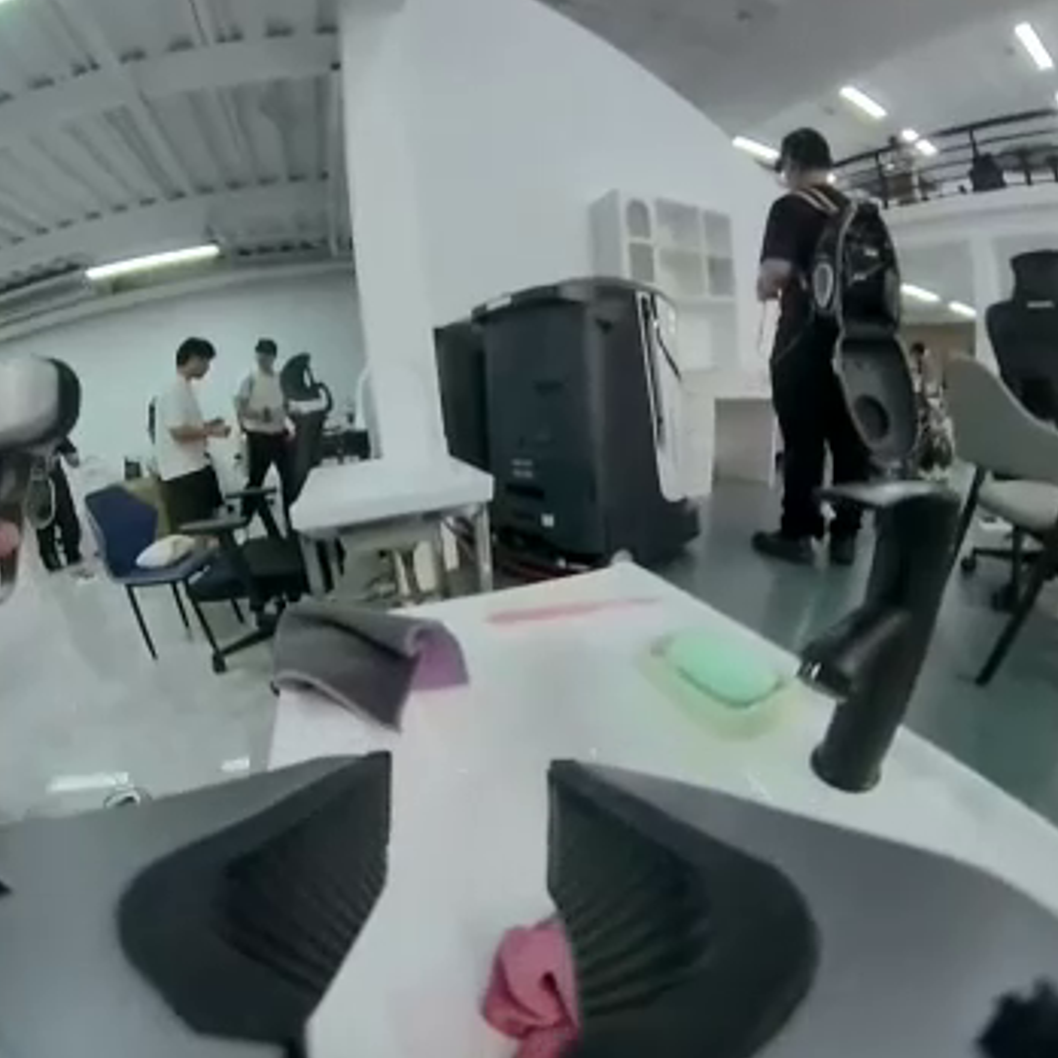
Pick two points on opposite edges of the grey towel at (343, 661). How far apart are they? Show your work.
Physical size: about 16.1 cm
Opposite edges: (275, 650), (465, 681)
Apparent size = sqrt((465 - 275)^2 + (681 - 650)^2) = 193 px
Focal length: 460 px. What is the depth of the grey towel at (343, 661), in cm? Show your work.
Depth = focal length * physical size / apparent size = 460 * 16.1 / 193 = 38.4 cm
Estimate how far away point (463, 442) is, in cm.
197.6
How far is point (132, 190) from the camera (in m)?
2.327
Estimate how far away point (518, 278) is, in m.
2.363
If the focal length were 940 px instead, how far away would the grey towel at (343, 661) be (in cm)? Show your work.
Depth = focal length * physical size / apparent size = 940 * 16.1 / 193 = 78.4 cm
